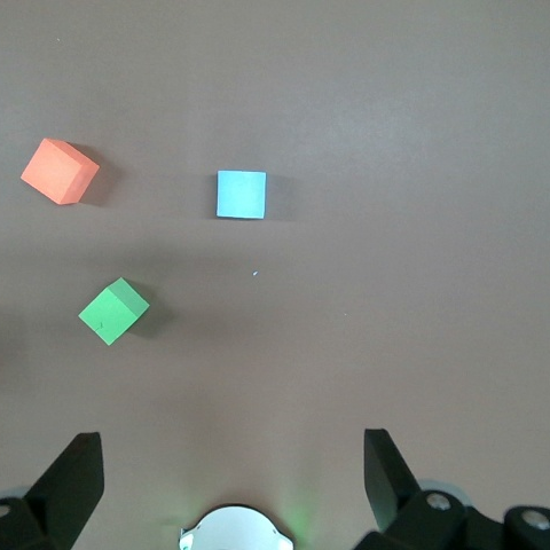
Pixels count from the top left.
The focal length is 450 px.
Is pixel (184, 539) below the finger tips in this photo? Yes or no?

yes

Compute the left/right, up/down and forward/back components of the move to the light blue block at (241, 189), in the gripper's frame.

left: 0.013 metres / up: 0.123 metres / forward: 0.420 metres

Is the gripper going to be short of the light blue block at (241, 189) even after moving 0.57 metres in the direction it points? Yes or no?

no

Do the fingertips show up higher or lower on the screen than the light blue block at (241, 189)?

lower

